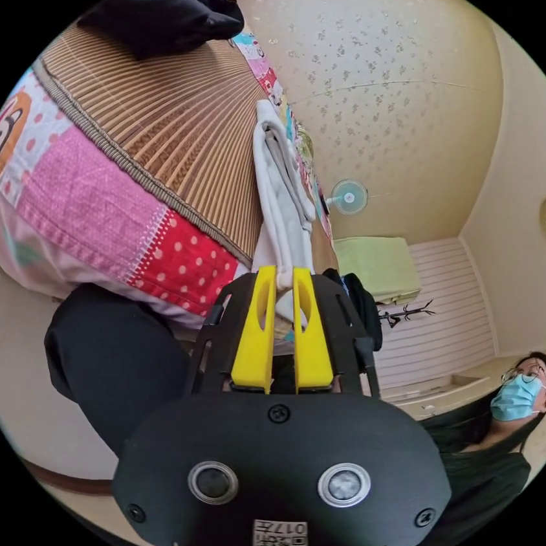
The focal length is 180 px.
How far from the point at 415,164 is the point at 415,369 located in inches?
130.48

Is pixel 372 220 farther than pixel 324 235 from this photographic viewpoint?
Yes

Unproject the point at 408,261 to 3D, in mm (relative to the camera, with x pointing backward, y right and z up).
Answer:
(-2857, 2547, 226)

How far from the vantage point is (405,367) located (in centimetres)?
241.6

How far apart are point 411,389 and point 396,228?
292.8 centimetres

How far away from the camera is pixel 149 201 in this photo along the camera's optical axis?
6.63 inches

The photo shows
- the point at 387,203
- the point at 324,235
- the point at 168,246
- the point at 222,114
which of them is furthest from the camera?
the point at 387,203

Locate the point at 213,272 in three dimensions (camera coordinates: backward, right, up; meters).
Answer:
(-0.251, -0.083, 0.001)

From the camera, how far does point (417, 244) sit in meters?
3.19

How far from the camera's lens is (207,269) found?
0.24 metres

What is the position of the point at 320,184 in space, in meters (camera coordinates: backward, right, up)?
(-2.365, 0.661, 1.268)

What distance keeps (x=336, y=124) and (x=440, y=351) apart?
3.94m

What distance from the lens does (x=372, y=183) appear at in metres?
2.22

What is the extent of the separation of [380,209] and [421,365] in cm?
286.8

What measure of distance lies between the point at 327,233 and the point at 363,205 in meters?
0.73

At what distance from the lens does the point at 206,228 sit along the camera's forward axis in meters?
0.24

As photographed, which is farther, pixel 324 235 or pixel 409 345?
pixel 409 345

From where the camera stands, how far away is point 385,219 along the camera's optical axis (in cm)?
278.7

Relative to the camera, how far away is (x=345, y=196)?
2.14 metres

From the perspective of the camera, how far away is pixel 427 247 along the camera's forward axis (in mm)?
3050

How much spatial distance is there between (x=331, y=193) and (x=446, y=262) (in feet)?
9.88

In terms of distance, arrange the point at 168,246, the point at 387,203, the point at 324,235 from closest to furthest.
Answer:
the point at 168,246
the point at 324,235
the point at 387,203

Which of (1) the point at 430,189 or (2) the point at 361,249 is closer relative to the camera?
(1) the point at 430,189
